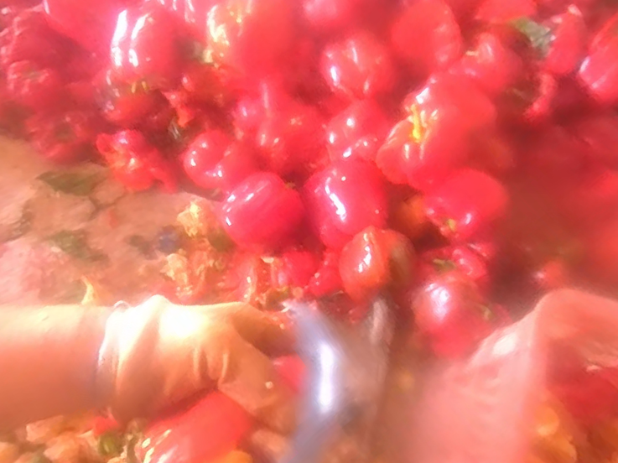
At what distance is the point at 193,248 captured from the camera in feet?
2.23

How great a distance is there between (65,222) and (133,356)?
1.707 ft

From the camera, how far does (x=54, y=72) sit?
0.68 meters

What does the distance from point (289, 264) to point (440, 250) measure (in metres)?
0.20

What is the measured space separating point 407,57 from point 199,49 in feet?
0.93

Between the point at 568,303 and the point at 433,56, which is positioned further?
the point at 433,56

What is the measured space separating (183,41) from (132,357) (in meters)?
0.51

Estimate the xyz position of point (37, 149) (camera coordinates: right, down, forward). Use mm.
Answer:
(-402, -121, 714)

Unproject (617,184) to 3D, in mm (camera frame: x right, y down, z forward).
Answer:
(441, -67, 706)

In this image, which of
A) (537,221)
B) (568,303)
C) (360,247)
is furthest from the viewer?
(537,221)

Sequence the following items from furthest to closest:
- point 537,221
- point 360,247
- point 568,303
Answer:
1. point 537,221
2. point 360,247
3. point 568,303

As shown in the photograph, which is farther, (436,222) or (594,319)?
(436,222)

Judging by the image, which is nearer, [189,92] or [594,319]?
[594,319]

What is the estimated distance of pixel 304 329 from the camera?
662 millimetres

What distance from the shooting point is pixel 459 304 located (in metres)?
0.53

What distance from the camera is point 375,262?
0.59 m

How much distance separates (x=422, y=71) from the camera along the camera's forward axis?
65.2 centimetres

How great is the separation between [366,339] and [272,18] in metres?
0.43

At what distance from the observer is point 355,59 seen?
2.166ft

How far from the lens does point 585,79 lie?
2.324ft

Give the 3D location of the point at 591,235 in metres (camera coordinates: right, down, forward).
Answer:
(0.380, 0.005, 0.663)

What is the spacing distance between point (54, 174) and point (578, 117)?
769 millimetres

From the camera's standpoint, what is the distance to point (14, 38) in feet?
2.18
